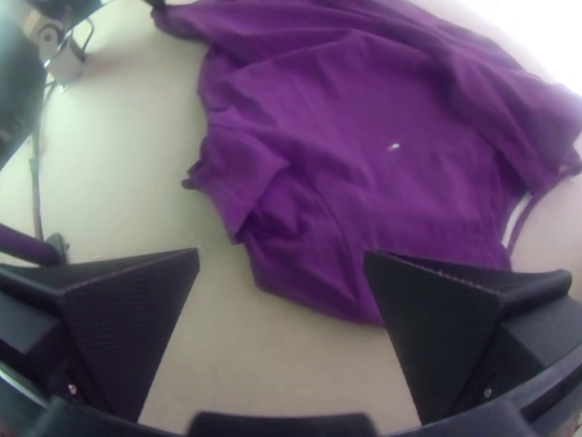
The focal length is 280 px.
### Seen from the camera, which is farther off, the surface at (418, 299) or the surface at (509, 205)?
The surface at (509, 205).

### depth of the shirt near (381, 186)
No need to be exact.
Roughly 8 inches from the viewpoint.

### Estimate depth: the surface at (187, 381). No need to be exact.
Roughly 7 inches.

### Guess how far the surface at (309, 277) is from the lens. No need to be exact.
About 7 inches.

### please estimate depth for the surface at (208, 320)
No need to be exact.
Looks like 8 inches.

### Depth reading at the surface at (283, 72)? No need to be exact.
About 9 inches.

